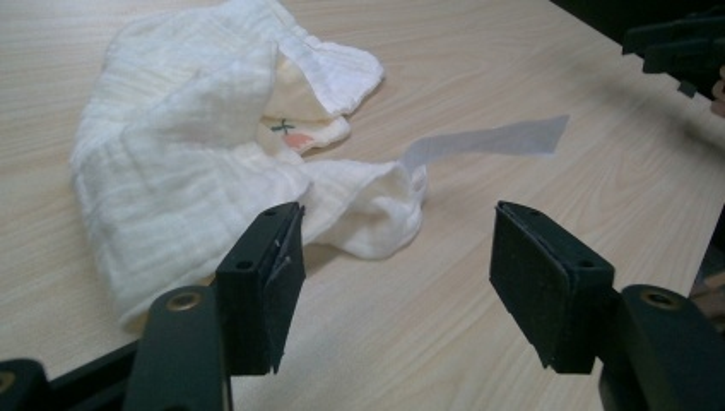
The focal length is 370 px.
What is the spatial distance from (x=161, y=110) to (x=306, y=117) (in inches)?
3.92

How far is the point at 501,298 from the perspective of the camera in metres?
0.098

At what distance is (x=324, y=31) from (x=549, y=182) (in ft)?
0.729

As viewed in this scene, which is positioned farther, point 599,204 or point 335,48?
point 335,48

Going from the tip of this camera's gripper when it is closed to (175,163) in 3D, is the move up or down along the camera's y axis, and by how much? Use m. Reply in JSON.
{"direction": "up", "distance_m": 0.025}

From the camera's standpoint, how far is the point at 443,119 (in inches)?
11.29

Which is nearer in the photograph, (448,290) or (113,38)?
(448,290)

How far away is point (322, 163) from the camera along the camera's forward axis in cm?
18.7

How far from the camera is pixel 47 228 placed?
0.156 meters

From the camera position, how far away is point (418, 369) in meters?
0.163

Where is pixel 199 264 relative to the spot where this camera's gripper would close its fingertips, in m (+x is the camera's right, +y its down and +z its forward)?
(-0.068, 0.014, 0.019)

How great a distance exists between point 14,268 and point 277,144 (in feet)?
0.412

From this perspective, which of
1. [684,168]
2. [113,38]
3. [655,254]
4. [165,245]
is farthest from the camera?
[684,168]

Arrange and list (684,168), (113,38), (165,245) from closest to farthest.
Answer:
(165,245)
(113,38)
(684,168)

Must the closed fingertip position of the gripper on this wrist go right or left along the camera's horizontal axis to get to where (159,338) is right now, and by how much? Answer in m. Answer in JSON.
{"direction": "left", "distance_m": 0.041}

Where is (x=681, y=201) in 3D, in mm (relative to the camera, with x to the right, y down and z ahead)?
(268, -4, 309)

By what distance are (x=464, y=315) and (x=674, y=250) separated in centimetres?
19.2

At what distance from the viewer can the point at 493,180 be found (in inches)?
10.12

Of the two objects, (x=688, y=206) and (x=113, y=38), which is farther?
(x=688, y=206)

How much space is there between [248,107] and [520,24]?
43.0 cm

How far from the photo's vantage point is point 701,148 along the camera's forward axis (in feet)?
1.266

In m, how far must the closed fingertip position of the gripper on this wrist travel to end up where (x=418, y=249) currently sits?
0.092

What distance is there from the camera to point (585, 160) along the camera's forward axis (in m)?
0.308

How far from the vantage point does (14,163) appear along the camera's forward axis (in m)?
0.169

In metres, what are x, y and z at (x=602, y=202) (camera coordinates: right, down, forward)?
(0.180, -0.002, 0.277)

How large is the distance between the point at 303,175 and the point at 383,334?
0.082 m

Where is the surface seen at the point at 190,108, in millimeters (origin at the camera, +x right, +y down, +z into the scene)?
(-72, -41, 155)
